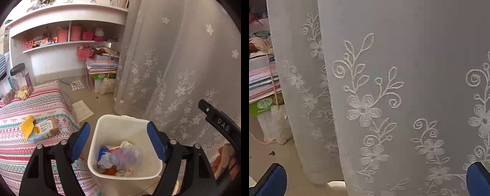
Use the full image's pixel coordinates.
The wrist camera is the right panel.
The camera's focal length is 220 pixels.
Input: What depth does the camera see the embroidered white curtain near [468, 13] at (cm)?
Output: around 17.9 cm
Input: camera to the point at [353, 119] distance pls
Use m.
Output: around 0.253 m
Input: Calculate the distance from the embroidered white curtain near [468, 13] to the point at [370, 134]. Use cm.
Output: around 16.9 cm
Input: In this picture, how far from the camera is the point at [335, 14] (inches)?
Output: around 8.0 in
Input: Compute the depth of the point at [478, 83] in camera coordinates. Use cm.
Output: around 20.7 cm
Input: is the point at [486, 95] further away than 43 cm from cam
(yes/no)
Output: no
